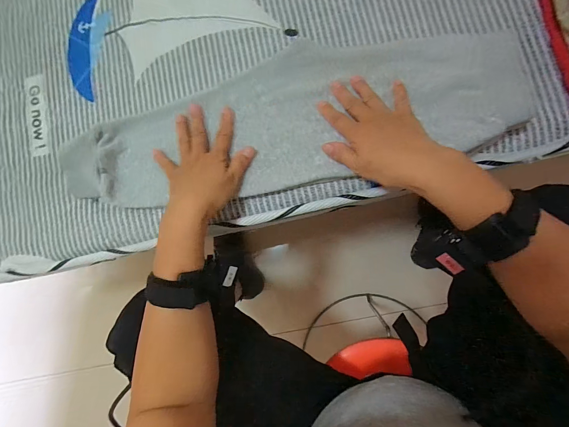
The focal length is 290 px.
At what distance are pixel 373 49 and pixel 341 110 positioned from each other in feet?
0.309

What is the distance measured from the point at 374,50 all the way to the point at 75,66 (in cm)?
41.7

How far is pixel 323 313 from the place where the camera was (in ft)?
2.522

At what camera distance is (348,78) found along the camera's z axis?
0.351 meters

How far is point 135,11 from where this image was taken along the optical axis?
41.9cm

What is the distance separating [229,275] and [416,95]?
295 mm

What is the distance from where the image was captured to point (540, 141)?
0.324 m

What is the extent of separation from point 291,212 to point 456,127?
0.201 metres

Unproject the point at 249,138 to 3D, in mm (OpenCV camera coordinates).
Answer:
(-44, -94, 363)

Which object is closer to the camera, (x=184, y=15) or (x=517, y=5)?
(x=517, y=5)

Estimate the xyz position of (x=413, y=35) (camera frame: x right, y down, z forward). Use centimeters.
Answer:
(15.8, -21.8, 35.7)

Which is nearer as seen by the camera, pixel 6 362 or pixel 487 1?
pixel 487 1

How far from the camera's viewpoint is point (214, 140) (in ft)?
1.187

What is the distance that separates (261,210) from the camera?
36.4 cm

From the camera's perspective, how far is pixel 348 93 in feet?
1.135

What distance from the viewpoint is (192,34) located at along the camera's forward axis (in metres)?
0.400

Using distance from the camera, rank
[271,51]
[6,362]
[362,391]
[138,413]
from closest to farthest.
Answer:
[138,413] < [362,391] < [271,51] < [6,362]

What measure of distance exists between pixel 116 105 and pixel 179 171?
6.11 inches

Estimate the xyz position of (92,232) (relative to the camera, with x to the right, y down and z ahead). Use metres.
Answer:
(-0.254, 0.025, 0.385)

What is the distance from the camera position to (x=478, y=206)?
0.252 m

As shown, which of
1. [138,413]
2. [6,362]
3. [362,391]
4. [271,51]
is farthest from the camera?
[6,362]

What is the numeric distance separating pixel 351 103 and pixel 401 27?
127 mm
